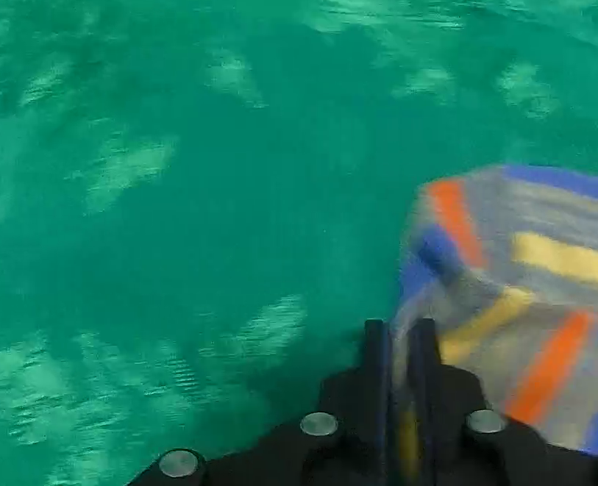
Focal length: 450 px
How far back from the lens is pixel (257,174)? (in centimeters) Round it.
approximately 14 centimeters
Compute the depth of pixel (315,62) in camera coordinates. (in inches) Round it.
approximately 6 inches
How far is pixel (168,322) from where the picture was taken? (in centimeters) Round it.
approximately 12 centimeters
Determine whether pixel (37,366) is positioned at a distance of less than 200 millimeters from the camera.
yes
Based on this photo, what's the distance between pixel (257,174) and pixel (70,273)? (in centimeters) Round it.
approximately 7 centimeters
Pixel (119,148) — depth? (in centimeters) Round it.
approximately 14 centimeters
